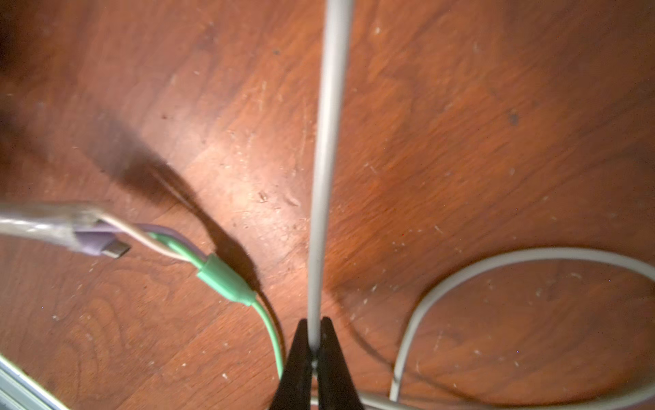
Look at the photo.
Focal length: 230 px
Prompt: Tell me if the lilac plug seen at <106, 245> is nearer to the camera than 20 cm.
Response: yep

Prompt: Tell me if the green plug seen at <226, 281> is nearer to the camera than 20 cm.
Response: yep

Prompt: Tell me if the surface at <222, 339> is nearer to the camera than 9 cm.
Response: nope

Prompt: Tell me if the surface at <449, 238> is nearer to the camera than 20 cm.
Response: yep

Prompt: Tell me if the surface at <152, 176> is nearer to the camera than 20 cm.
Response: yep

Prompt: Tell me if the surface at <350, 287> is nearer to the camera than 6 cm.
Response: nope

Prompt: Estimate how far from the lens the surface at <376, 40> is.
Response: 7.6 cm

